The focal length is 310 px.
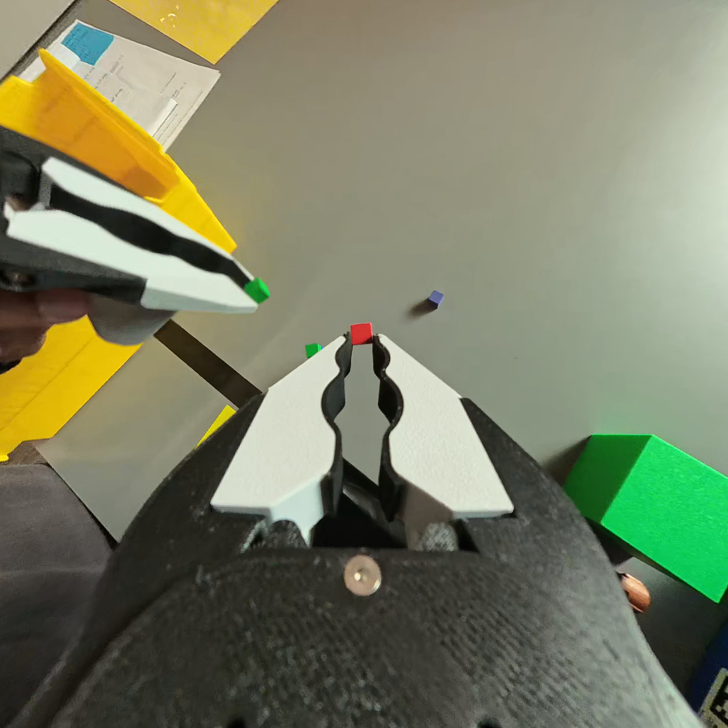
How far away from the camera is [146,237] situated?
0.520 feet

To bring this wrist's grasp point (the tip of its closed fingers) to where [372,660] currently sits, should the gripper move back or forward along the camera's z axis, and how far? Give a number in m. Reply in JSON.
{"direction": "back", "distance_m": 0.111}

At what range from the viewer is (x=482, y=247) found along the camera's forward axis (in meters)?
0.28

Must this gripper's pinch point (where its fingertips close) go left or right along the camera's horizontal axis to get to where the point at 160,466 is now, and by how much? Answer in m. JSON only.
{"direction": "left", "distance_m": 0.187}

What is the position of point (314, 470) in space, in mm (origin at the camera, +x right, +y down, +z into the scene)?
(-11, 25, 71)

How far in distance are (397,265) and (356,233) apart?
55 millimetres

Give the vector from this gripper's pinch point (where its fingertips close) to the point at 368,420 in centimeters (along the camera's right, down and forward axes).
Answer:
(0.4, 6.3, 10.9)

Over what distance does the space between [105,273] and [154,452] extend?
0.732 feet

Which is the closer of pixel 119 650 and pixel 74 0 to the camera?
pixel 119 650

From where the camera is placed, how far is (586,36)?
0.31 m

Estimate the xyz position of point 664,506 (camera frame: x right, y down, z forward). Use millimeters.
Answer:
(165, 78, 168)

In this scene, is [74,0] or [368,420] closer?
[368,420]

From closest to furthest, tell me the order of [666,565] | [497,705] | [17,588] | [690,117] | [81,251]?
[497,705] → [81,251] → [666,565] → [17,588] → [690,117]

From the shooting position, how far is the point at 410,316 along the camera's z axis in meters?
0.28

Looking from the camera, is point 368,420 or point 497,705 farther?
point 368,420

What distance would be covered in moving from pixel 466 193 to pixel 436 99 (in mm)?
119

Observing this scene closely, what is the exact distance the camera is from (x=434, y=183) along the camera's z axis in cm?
30.1

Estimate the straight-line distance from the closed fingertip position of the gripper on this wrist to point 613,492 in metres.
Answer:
0.17

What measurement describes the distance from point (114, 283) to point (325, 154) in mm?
287

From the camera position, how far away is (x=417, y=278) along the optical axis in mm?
283

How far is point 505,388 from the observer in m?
0.25

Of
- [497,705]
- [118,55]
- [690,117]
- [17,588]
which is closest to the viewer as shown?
[497,705]

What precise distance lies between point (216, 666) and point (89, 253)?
0.15 m

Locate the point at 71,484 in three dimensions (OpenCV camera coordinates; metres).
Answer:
(-0.276, 0.114, 0.289)

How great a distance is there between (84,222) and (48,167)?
0.04 m

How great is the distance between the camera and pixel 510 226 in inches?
11.02

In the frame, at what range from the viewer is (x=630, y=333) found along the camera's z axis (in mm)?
245
